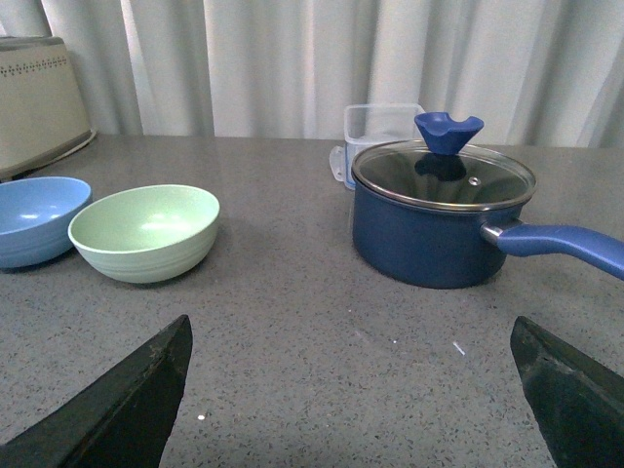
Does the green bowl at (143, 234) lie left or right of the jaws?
Confirmed: left.

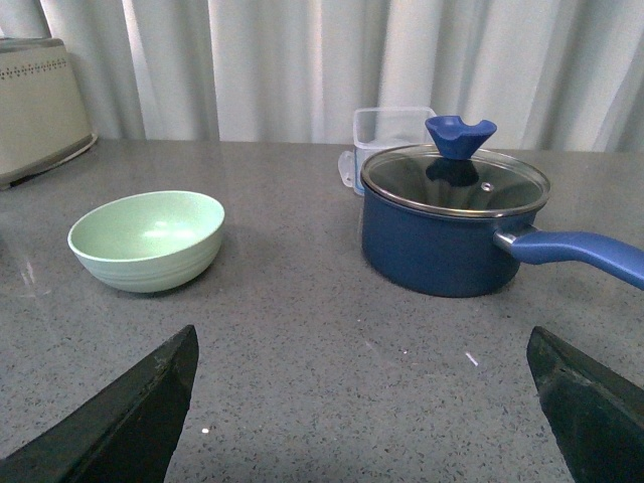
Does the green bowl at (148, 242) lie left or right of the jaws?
Confirmed: left.

